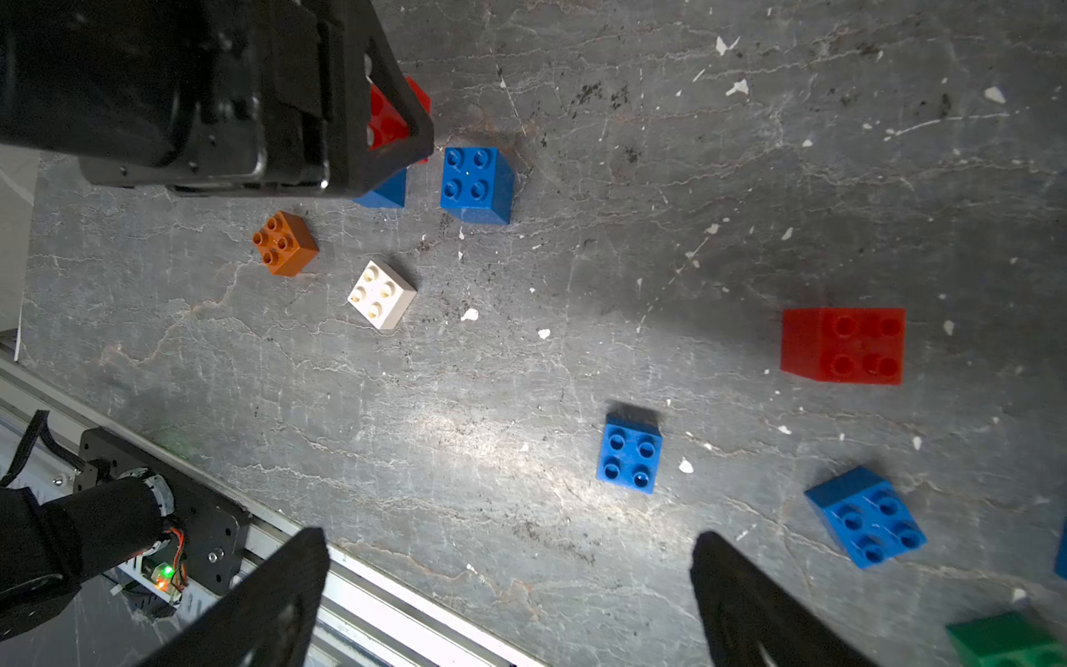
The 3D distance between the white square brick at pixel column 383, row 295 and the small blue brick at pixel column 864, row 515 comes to 287mm.
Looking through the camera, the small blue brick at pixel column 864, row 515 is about 183mm away.
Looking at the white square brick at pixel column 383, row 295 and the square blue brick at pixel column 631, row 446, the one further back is the white square brick.
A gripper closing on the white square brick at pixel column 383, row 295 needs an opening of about 36mm.
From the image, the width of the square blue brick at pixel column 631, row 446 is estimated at 31mm.
